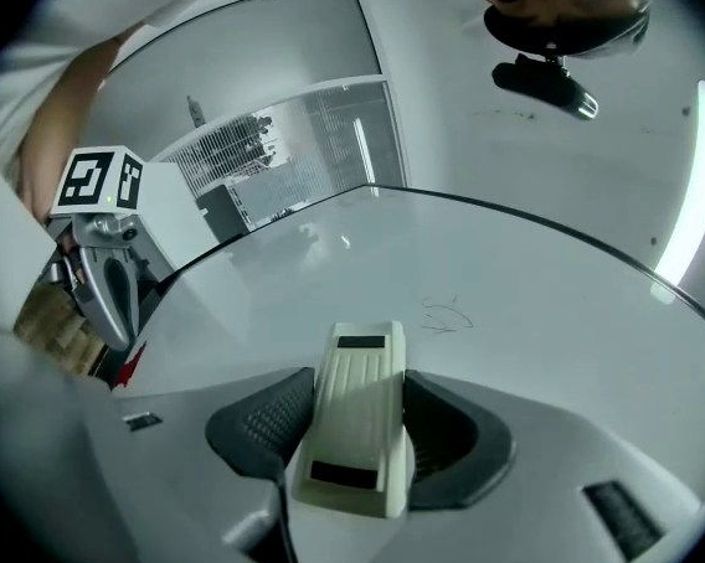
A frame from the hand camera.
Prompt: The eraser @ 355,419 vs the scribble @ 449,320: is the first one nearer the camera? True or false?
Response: true

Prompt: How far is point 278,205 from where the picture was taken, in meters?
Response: about 1.314 m

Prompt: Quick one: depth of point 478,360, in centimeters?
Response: about 11.5 cm

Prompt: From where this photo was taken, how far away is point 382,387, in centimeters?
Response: about 9.2 cm

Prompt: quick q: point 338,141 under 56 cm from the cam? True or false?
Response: false

